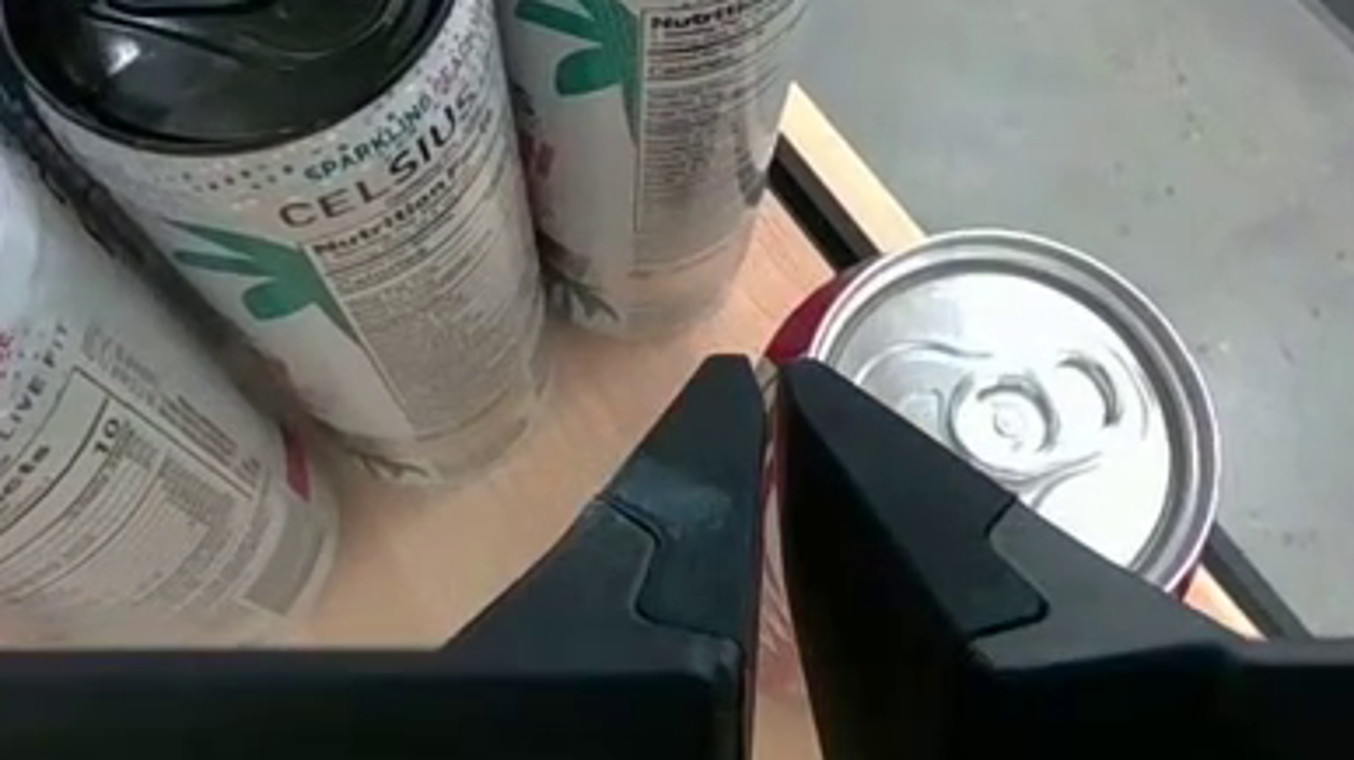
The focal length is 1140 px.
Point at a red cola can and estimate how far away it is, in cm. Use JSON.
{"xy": [984, 323], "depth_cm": 15.2}
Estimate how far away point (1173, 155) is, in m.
1.318
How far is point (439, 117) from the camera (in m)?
0.136
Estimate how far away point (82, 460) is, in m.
0.141
